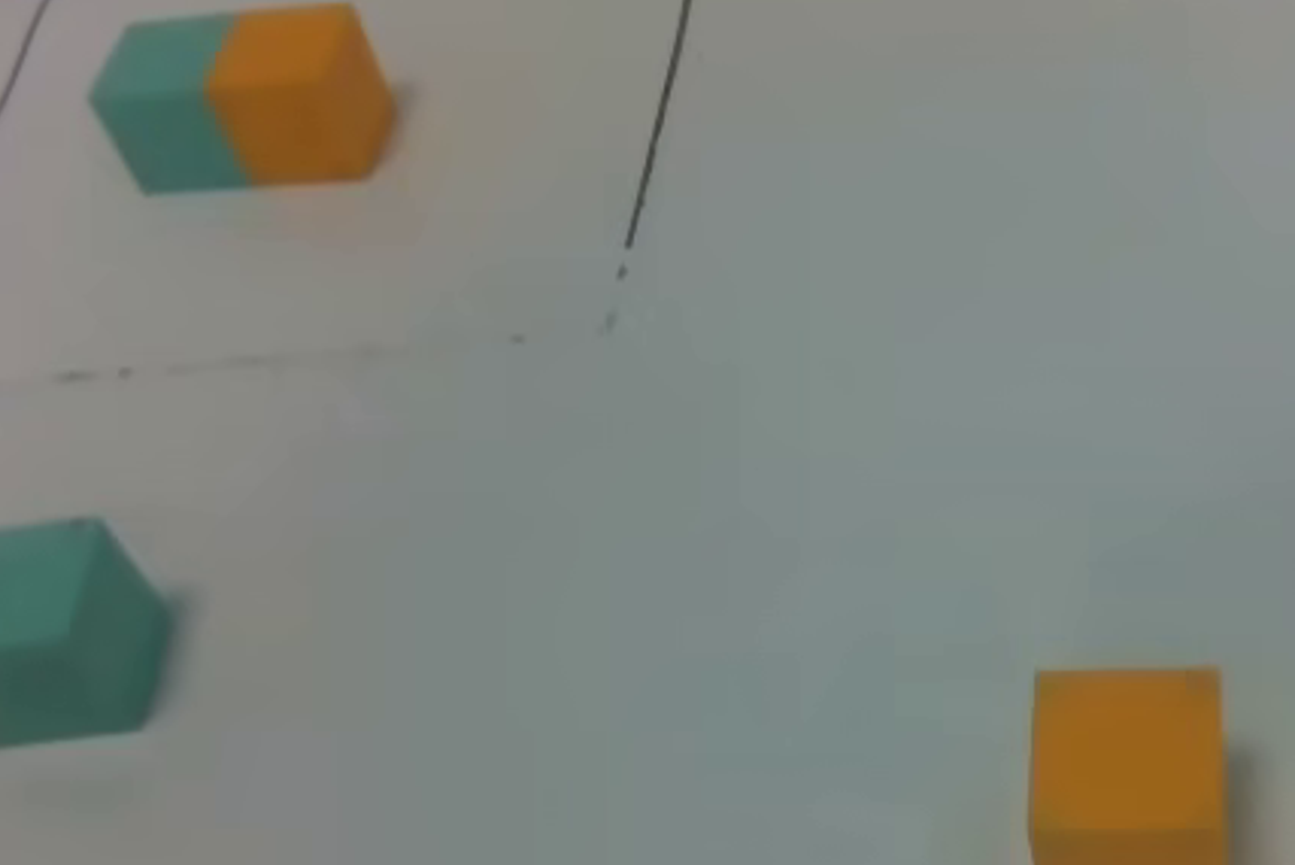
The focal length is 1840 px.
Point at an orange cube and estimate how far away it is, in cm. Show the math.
Pixel: (1129, 796)
Edge pixels: (1029, 795), (1226, 795)
Size in the image = 1226 − 1029 = 197 px
Physical size ≈ 4.0 cm
Distance = focal length × physical size ÷ size in the image = 1840 × 4.0 ÷ 197 = 37.4 cm
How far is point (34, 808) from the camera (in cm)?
45.8
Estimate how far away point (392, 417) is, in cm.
53.3
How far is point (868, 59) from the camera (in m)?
0.62
